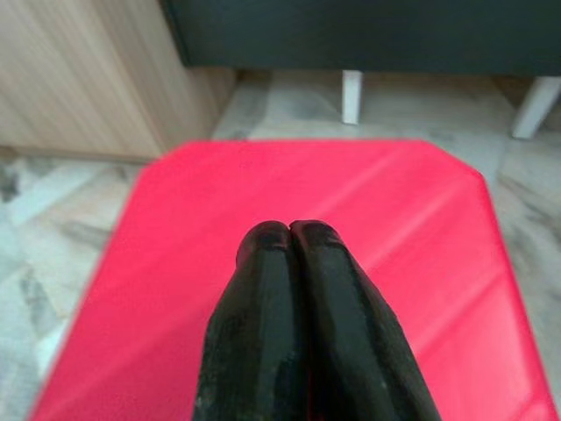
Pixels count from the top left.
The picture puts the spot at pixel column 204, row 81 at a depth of 0.878 metres.
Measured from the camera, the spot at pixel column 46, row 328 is 0.704 metres away.
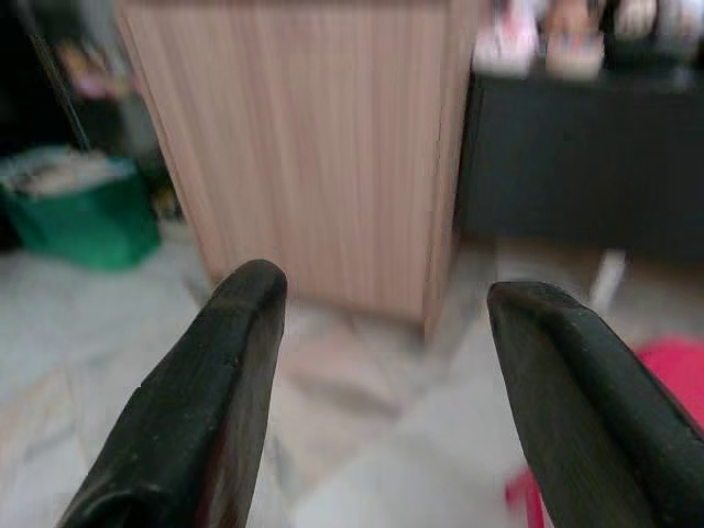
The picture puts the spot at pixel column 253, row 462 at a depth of 0.076 metres.
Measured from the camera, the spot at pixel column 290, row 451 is 0.826 metres away.
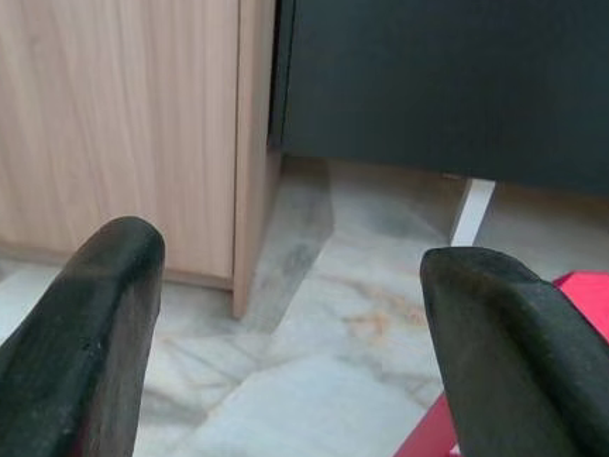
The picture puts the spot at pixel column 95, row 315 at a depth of 0.067 metres.
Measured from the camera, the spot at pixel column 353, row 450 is 0.756 metres away.
